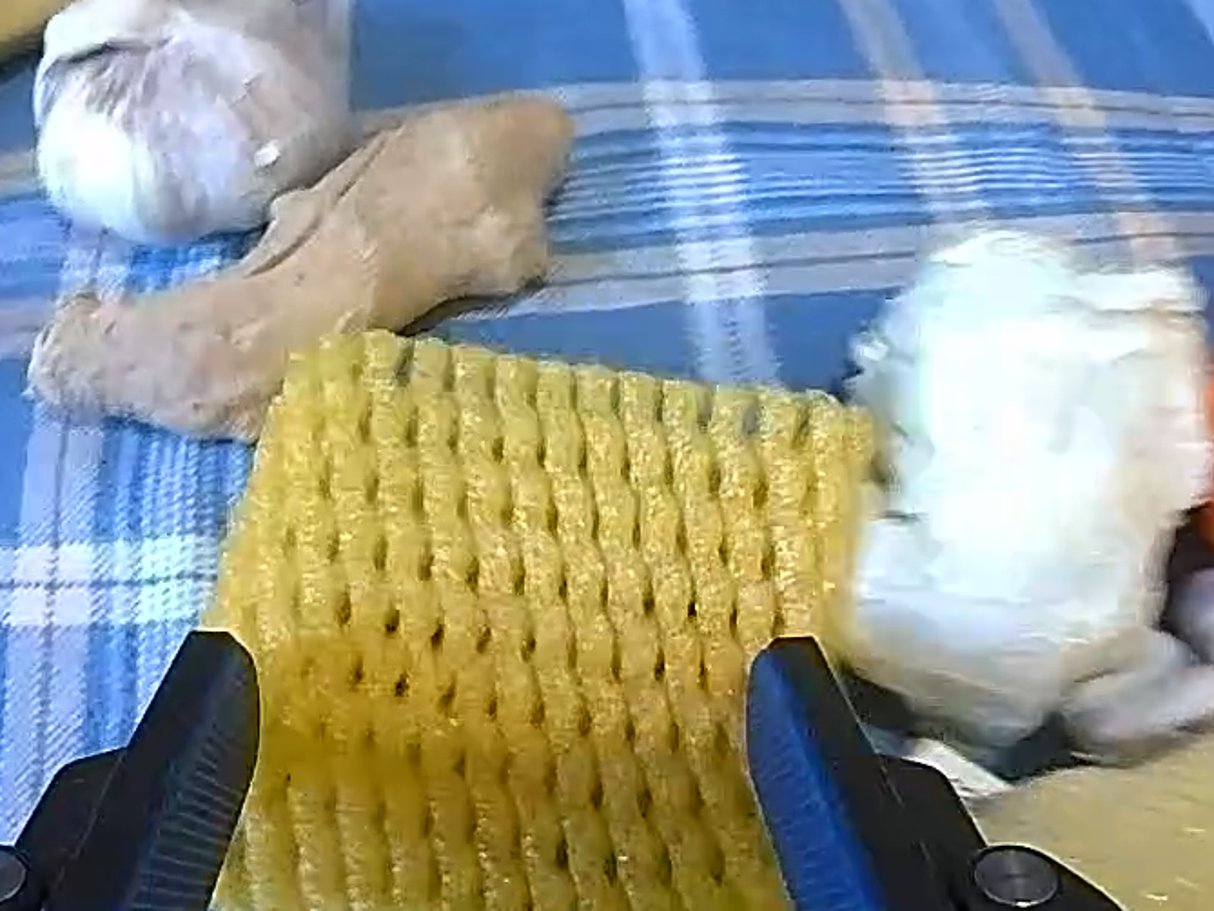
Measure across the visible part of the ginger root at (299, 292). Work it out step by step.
Real span ≈ 8.6 cm
Endpoints: (85, 407), (568, 150)
Apparent span = √((568 - 85)² + (407 - 150)²) = 547 px
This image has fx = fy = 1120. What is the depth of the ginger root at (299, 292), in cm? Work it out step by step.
Distance from the camera = focal length · real span / apparent span = 1120 · 8.6 / 547 = 17.6 cm
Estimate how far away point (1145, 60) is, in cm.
22.5
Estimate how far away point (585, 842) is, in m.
0.115
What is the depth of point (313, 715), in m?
0.122
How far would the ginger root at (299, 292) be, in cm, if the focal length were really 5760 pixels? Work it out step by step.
Distance from the camera = focal length · real span / apparent span = 5760 · 8.6 / 547 = 90.6 cm
